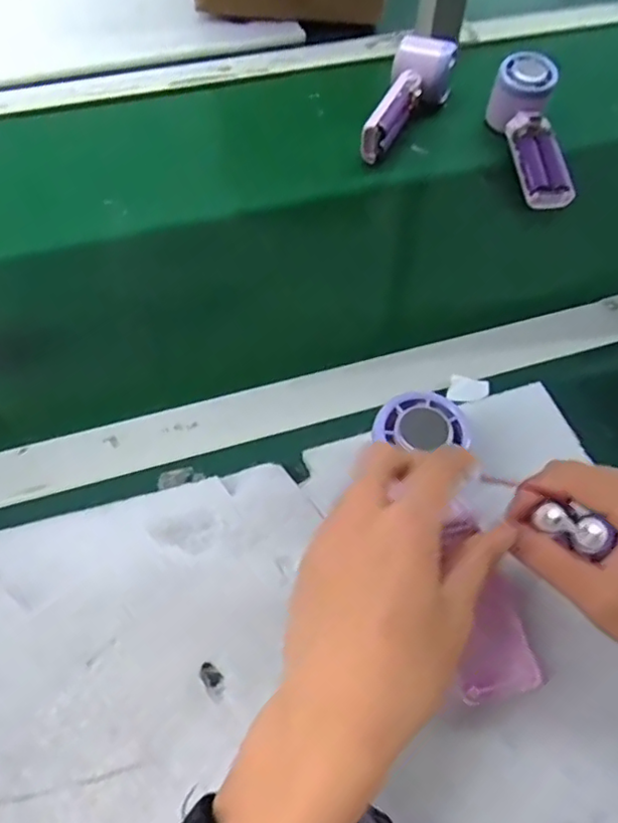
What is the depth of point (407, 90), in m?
0.593
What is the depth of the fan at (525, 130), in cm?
60.1
